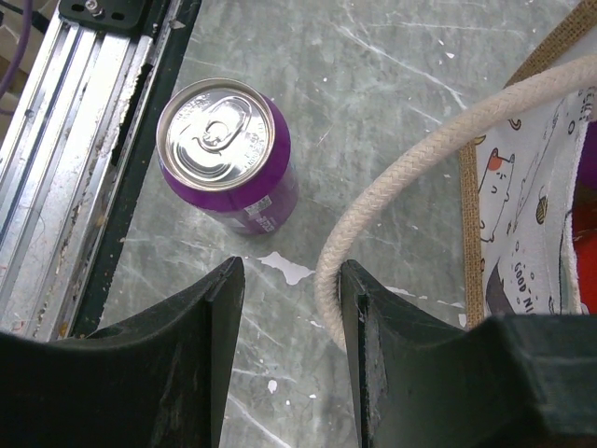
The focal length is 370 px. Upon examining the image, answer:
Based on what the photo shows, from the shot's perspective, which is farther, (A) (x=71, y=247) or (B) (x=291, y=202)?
(A) (x=71, y=247)

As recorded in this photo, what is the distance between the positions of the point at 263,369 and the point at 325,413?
0.170 feet

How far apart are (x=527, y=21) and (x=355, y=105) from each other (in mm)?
158

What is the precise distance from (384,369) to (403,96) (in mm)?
258

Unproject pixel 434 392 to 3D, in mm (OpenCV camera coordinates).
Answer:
(18, 24, 51)

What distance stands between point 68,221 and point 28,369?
284 mm

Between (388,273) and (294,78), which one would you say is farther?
(294,78)

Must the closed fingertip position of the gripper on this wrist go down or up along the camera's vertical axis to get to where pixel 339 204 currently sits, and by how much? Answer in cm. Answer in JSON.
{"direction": "up", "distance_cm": 2.9}

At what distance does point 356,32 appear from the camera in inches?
11.69

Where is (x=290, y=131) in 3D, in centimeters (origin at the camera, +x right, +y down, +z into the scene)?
(-1.2, -7.0, 28.4)

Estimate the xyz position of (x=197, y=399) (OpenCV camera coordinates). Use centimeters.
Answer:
(-2.6, 4.3, 8.7)

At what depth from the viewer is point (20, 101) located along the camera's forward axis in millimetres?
298

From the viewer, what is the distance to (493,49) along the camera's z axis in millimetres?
291

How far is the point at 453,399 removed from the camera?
4.7 centimetres

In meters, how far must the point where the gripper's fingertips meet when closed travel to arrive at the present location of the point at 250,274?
0.125

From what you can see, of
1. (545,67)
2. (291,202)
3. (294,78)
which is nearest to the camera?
(545,67)

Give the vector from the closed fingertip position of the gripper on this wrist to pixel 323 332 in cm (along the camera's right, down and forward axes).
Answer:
(1.6, 6.2, 11.0)

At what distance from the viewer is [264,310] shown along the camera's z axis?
0.263 meters

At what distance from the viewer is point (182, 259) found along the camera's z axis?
27.1cm

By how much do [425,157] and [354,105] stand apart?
176 millimetres

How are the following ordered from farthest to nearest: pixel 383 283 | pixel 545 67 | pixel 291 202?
pixel 383 283, pixel 291 202, pixel 545 67

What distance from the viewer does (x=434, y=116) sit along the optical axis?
283 millimetres

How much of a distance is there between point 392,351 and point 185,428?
49mm

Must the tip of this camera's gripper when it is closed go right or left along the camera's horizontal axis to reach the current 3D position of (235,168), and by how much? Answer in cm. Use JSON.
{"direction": "left", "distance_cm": 2.8}

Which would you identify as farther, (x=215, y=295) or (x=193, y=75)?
(x=193, y=75)

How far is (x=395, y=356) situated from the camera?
0.063 metres

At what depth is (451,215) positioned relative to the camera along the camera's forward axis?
0.886ft
